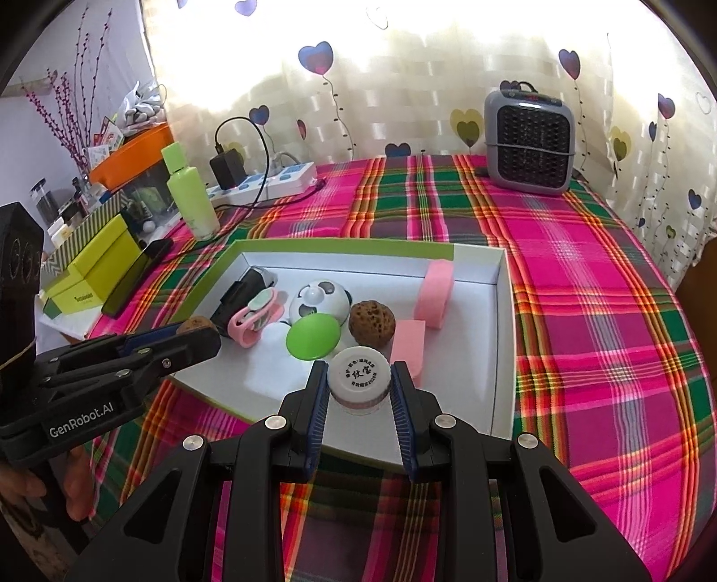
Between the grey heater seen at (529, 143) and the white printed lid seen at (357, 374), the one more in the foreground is the white printed lid.
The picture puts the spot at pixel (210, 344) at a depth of 14.0 cm.
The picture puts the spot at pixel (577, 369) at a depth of 13.1 cm.
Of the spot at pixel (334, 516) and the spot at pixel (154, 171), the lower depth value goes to the spot at pixel (334, 516).
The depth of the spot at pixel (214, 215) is 35.7 cm.
